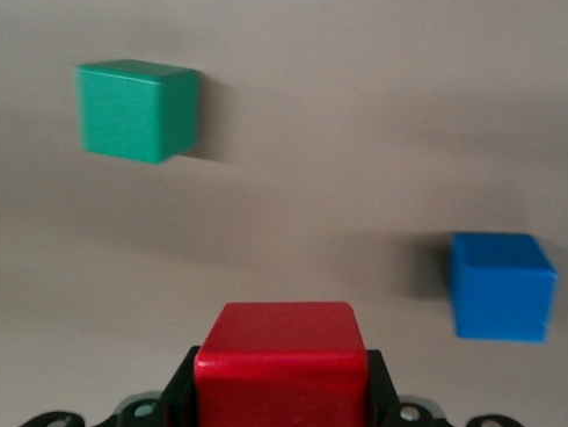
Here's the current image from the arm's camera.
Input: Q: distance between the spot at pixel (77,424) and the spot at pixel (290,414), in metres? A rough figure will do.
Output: 0.05
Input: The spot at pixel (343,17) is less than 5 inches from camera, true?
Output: no
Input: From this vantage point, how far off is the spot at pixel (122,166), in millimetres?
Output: 316
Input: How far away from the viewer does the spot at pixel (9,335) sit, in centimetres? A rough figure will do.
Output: 40
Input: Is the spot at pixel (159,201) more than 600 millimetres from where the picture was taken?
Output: no
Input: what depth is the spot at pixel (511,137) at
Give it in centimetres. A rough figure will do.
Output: 25
